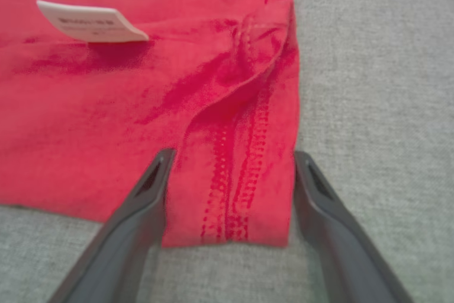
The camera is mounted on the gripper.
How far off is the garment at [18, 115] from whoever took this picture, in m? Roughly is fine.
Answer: Around 0.12 metres
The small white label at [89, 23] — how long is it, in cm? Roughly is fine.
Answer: Around 4 centimetres
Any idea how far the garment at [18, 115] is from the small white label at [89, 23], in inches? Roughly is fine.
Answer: Around 2 inches
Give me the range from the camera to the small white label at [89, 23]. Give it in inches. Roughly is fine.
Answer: Around 4 inches
